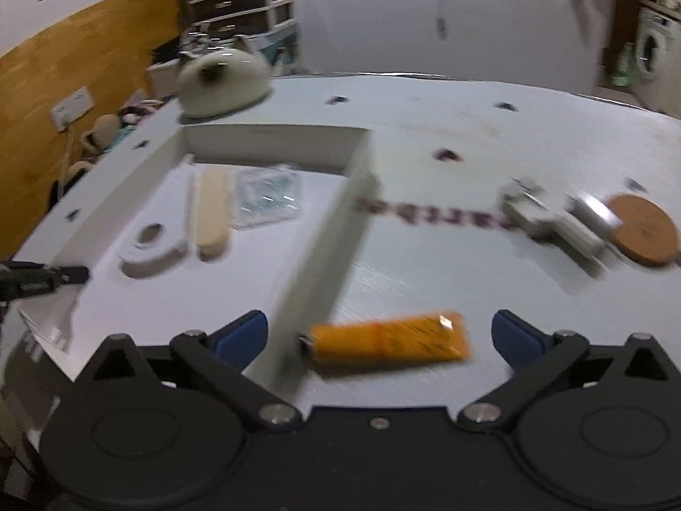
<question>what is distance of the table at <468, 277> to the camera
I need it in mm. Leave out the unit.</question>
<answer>267</answer>
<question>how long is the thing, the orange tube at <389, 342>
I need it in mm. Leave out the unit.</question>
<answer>109</answer>
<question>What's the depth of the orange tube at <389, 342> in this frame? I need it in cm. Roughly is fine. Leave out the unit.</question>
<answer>22</answer>
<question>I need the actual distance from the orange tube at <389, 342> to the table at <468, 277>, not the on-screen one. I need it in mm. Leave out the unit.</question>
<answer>88</answer>
